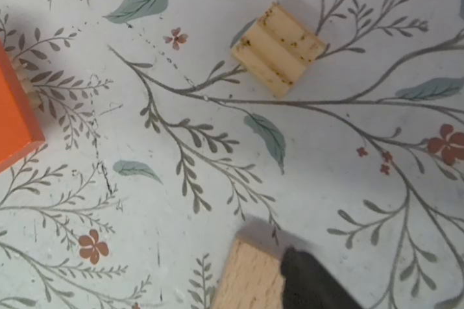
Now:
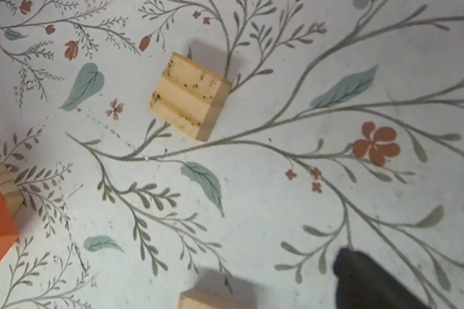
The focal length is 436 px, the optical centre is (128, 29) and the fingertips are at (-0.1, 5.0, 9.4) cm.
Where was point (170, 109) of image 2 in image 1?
[259, 59]
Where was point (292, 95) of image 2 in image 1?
[379, 80]
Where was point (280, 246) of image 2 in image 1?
[337, 213]
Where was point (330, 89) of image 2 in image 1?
[419, 85]
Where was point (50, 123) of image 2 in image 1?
[88, 30]
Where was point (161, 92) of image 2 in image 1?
[253, 39]
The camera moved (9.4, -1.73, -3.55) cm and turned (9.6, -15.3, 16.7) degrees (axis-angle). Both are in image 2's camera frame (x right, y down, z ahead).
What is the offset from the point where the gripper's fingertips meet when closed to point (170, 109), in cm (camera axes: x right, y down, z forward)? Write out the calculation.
Same point in image 1: (259, 59)
Lens distortion: small
Without the rotation = (259, 59) rotated by (-9.6, 15.3, -16.7) degrees = (419, 78)
Disparity in x = 419 - 170 = 249 px
Pixels from centre = 419 - 128 = 291 px
Depth = (focal length * move right - pixels from centre * move ahead) / disparity = (436 * 9.4 - 291 * (-3.55)) / 249 = (4098.4 - (-1033.05)) / 249 = 5131.45 / 249 = 20.6 cm
Right of the camera: about 2.0 cm
Down from the camera: about 3.6 cm
From the fingertips = (right, down, depth) - fingertips = (2.0, 3.6, 20.6) - (-0.1, 5.0, 9.4) = (2.1, -1.4, 11.2) cm
Between the fingers? no
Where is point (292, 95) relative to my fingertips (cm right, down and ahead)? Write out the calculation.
Same point in image 1: (379, 80)
Lens distortion: small
Without the rotation = (379, 80) rotated by (-9.6, 15.3, -16.7) degrees = (593, 62)
Disparity in x = 593 - 292 = 301 px
Pixels from centre = 593 - 128 = 465 px
Depth = (focal length * move right - pixels from centre * move ahead) / disparity = (436 * 9.4 - 465 * (-3.55)) / 301 = (4098.4 - (-1650.75)) / 301 = 5749.15 / 301 = 19.1 cm
Right of the camera: about 7.2 cm
Down from the camera: about 2.7 cm
From the fingertips = (right, down, depth) - fingertips = (7.2, 2.7, 19.1) - (-0.1, 5.0, 9.4) = (7.3, -2.3, 9.7) cm
Between the fingers? no
